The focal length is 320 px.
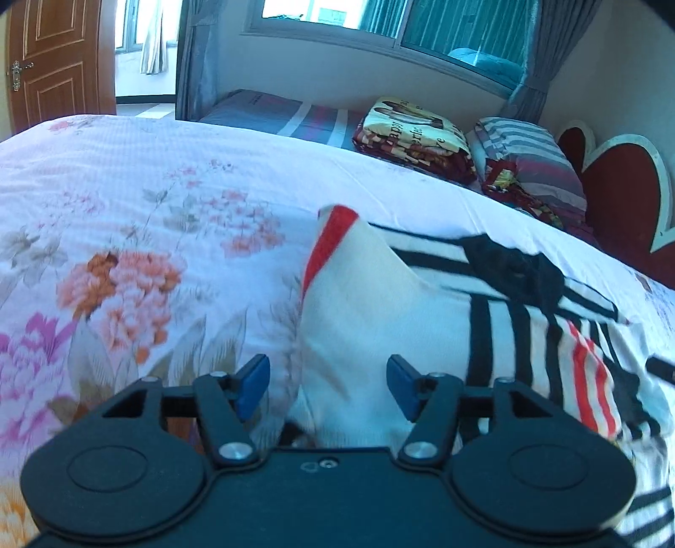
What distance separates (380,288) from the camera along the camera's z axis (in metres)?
0.213

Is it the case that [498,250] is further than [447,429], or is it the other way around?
[498,250]

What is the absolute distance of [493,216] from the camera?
0.403 meters

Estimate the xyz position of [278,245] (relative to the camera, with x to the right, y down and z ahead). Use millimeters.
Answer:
(-44, -36, 267)

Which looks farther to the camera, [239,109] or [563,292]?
[239,109]

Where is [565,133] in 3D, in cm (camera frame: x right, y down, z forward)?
(147.6, -95.8, 137.2)

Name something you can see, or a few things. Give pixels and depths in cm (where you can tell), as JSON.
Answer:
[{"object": "red heart-shaped headboard", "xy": [620, 197]}, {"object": "black collar", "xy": [519, 269], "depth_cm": 30.5}, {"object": "striped pillow", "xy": [531, 165], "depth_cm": 108.0}, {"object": "folded printed blanket", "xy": [416, 135], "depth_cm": 107.9}, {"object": "wooden door", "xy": [55, 63]}]

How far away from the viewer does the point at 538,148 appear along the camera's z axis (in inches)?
43.84

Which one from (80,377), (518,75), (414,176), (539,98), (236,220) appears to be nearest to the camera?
(80,377)

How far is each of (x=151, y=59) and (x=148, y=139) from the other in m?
3.562

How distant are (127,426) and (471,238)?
1.132 feet

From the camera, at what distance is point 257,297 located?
0.731ft

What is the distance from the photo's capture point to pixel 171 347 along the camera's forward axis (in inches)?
7.05

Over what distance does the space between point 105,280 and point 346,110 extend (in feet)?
5.672

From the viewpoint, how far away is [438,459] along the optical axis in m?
0.057

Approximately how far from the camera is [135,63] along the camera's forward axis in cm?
243.9

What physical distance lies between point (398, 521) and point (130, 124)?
0.598 m

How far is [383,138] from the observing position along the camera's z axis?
3.640 feet
